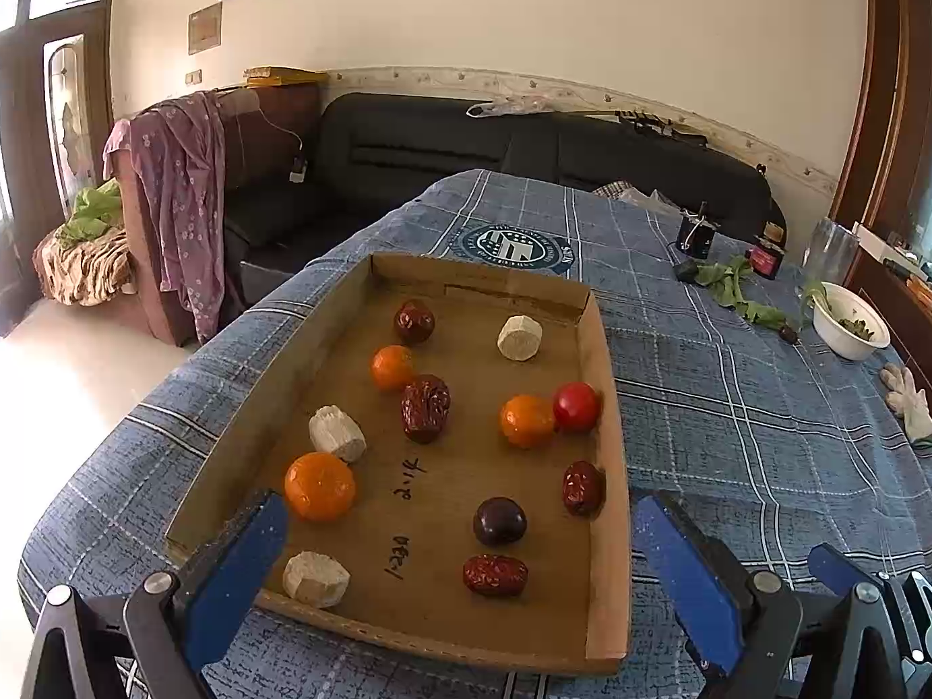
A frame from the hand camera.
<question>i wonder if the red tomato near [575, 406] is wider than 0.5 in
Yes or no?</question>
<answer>yes</answer>
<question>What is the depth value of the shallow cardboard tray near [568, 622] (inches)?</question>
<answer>approx. 6.7 in</answer>
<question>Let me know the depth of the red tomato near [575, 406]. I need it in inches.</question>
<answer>approx. 10.0 in</answer>
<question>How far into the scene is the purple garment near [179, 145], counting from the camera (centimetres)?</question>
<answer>approx. 94.1 cm</answer>
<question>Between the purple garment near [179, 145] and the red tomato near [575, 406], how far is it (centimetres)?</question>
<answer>approx. 139.8 cm</answer>
